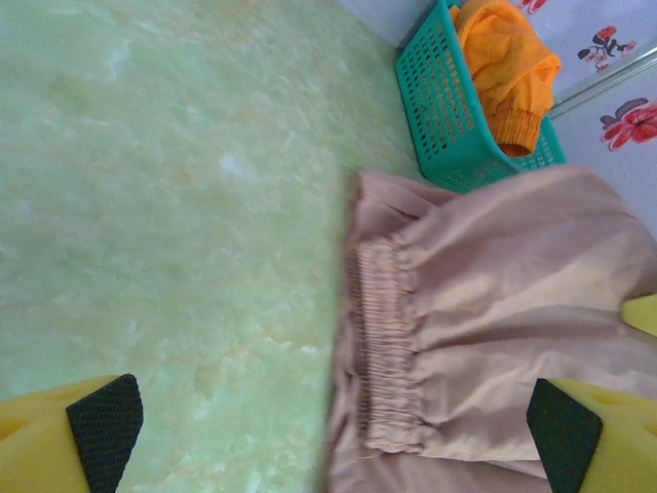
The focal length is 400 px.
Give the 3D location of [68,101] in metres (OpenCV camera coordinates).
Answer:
(-0.152, -0.085, 0.233)

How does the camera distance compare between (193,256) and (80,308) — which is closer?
(80,308)

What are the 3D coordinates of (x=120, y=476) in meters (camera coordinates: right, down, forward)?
(-0.045, 0.050, 0.087)

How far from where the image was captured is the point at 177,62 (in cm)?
30.2

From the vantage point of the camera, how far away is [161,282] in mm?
234

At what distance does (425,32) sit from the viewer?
52.1 centimetres

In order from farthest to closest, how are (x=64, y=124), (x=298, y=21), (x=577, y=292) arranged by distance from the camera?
(x=298, y=21) > (x=577, y=292) > (x=64, y=124)

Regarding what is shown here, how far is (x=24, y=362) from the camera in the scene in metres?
0.178

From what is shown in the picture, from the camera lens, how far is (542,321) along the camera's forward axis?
295 mm

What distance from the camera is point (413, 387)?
290 millimetres

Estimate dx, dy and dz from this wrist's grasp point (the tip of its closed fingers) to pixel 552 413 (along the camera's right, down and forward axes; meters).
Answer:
(0.046, 0.005, -0.011)

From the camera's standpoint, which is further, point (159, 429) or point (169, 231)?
point (169, 231)

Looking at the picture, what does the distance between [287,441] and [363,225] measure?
19.8 cm

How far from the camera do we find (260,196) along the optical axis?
0.312 metres

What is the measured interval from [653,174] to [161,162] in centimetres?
78.5

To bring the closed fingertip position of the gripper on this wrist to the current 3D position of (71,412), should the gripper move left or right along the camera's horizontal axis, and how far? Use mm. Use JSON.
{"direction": "left", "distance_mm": 48}

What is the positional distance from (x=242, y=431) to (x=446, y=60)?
1.500 feet

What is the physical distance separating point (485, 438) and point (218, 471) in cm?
17.2

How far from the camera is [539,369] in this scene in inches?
10.83

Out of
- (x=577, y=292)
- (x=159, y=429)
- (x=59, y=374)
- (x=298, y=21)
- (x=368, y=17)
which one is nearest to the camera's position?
(x=59, y=374)

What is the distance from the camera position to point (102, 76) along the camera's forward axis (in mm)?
254

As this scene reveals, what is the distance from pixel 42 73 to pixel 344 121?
0.278 metres

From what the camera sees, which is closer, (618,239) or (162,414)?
(162,414)

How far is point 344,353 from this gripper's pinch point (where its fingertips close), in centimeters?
22.6

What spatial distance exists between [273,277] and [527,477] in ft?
0.737

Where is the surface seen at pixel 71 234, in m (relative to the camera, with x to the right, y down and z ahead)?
(-0.135, -0.006, 0.210)

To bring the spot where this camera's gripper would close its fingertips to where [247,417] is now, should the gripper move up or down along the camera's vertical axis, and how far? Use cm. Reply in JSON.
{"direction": "down", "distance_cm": 7.3}
